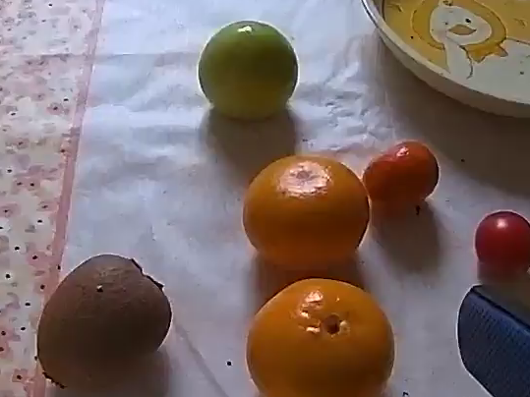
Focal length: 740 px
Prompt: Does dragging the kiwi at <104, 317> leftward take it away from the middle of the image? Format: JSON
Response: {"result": "yes"}

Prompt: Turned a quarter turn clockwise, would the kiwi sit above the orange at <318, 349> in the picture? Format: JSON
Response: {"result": "yes"}

